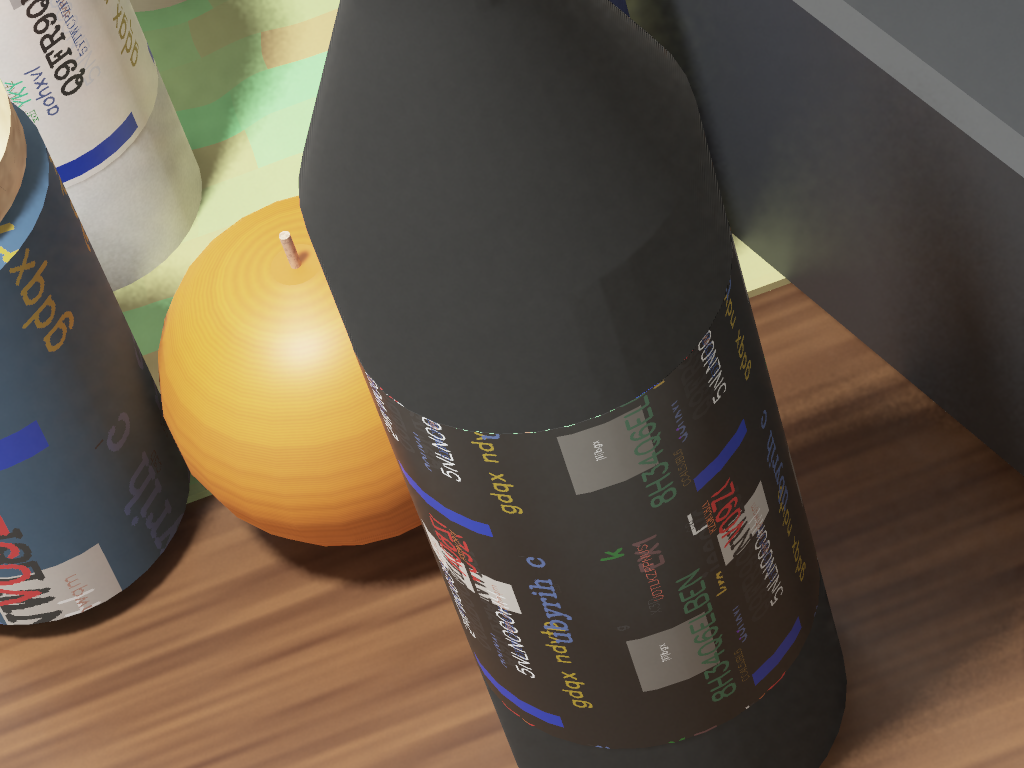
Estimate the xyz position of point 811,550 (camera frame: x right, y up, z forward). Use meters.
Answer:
(0.063, -0.035, 0.836)

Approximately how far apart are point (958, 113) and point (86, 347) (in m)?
0.202

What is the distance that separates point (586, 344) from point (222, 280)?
0.580 feet

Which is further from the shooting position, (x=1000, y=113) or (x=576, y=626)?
(x=1000, y=113)

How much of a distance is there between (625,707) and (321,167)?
0.151 m

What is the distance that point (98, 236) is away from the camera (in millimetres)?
973

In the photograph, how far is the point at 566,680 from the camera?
81.2 cm

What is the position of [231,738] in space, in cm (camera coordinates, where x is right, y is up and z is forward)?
(-6.3, -8.0, 90.2)

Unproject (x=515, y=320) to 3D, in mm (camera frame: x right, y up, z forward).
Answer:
(1, 11, 718)

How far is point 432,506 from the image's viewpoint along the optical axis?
78.4 centimetres

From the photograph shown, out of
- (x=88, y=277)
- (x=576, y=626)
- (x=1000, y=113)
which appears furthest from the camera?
(x=1000, y=113)

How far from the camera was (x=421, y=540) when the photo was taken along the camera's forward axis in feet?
3.033

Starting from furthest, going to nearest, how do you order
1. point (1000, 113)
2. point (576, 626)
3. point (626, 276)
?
1. point (1000, 113)
2. point (576, 626)
3. point (626, 276)

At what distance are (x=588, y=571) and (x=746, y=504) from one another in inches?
1.39

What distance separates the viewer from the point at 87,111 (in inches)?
37.22

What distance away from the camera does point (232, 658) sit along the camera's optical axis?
91.5cm

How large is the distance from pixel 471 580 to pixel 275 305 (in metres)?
0.105

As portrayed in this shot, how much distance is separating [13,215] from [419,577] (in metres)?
0.138

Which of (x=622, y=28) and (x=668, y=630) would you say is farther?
(x=668, y=630)

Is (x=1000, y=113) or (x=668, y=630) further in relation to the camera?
(x=1000, y=113)

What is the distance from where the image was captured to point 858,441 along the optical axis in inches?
36.03

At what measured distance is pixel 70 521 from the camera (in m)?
0.899

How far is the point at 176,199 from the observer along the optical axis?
987 mm
